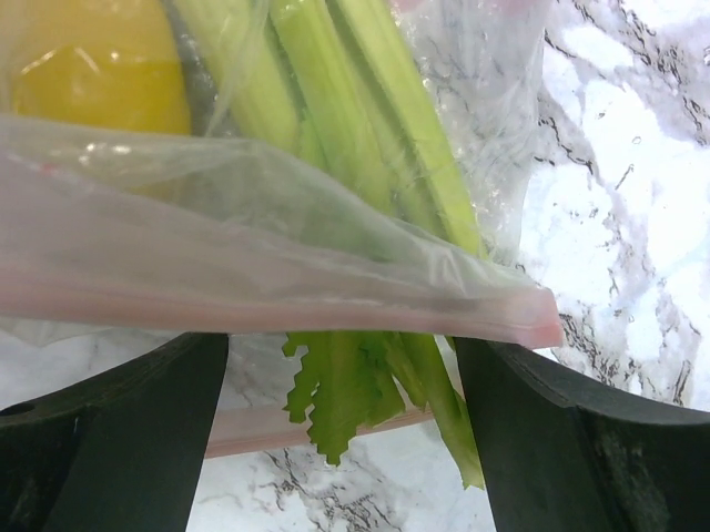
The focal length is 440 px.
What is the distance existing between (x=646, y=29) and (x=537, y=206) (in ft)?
0.24

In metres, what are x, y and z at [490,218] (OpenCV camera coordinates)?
(0.049, -0.018, 0.161)

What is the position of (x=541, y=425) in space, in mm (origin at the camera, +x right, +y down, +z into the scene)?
(33, 29, 79)

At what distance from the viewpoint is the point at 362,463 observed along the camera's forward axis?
0.586 feet

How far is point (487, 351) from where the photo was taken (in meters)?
0.11

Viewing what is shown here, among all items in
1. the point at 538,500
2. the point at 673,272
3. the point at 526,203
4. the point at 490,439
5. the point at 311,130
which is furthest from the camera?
the point at 673,272

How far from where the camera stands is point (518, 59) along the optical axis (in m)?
0.15

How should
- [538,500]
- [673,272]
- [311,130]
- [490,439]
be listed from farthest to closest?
[673,272]
[311,130]
[490,439]
[538,500]

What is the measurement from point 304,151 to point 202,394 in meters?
0.08

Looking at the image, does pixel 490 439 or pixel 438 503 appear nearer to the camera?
pixel 490 439

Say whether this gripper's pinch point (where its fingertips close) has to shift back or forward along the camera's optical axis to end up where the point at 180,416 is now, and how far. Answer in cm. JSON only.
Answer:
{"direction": "back", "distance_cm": 4.1}

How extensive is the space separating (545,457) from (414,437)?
10.9cm

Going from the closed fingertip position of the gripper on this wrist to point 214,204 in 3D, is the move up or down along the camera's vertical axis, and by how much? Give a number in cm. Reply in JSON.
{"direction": "up", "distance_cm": 4.0}

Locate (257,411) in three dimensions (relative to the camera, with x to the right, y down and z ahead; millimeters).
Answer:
(-38, 54, 164)

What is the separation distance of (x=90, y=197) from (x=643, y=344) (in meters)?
0.22

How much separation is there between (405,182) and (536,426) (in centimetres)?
8.5

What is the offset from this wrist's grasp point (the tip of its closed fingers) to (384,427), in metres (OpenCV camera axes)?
(0.017, 0.044, 0.024)

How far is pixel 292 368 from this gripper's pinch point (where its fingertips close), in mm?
29

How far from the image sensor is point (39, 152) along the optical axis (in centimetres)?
11.8

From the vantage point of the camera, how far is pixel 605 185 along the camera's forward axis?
0.546 feet

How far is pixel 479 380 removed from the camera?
0.12m

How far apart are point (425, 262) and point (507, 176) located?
0.05 meters

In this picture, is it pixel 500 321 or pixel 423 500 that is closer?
pixel 500 321

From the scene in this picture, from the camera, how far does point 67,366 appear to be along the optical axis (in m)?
0.15

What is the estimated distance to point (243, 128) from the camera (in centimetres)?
13.2

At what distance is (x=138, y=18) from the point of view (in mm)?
117

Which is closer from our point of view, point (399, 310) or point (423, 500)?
point (399, 310)
